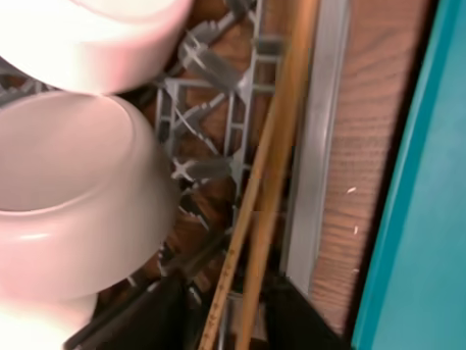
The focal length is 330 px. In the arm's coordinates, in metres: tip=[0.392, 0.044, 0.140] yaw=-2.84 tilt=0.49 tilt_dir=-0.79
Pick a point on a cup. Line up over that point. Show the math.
Cup: pixel (57, 190)
Going straight down, the gripper lands at: (274, 211)
Offset right in the picture ≈ -0.080 m
Offset up in the picture ≈ 0.023 m
Picture right, in the arm's axes = (cos(yaw), sin(yaw)) = (cos(-2.84), sin(-2.84)) = (-0.955, -0.297)
Picture up, in the arm's axes = (-sin(yaw), cos(yaw)) = (0.297, -0.955)
Move = offset right · picture right + offset up · picture up = -0.080 · (-0.955, -0.297) + 0.023 · (0.297, -0.955) = (0.083, 0.002) m
Target = tip + move = (0.392, 0.044) + (0.083, 0.002) = (0.475, 0.046) m
Distance to move = √(0.083² + 0.002²) = 0.083 m
Already lined up (within 0.02 m)? 0.083 ≥ 0.02, so no
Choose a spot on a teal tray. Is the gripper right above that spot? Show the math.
Teal tray: pixel (458, 294)
Going straight down, the gripper lands at: (274, 211)
Offset right in the picture ≈ 0.116 m
Offset up in the picture ≈ -0.047 m
Picture right, in the arm's axes = (cos(yaw), sin(yaw)) = (cos(-2.84), sin(-2.84)) = (-0.955, -0.297)
Picture up, in the arm's axes = (-sin(yaw), cos(yaw)) = (0.297, -0.955)
Move = offset right · picture right + offset up · picture up = 0.116 · (-0.955, -0.297) + (-0.047) · (0.297, -0.955) = (-0.125, 0.010) m
Target = tip + move = (0.392, 0.044) + (-0.125, 0.010) = (0.267, 0.054) m
Distance to move = √((-0.125)² + 0.010²) = 0.125 m
Lined up (within 0.02 m)? 0.125 ≥ 0.02, so no
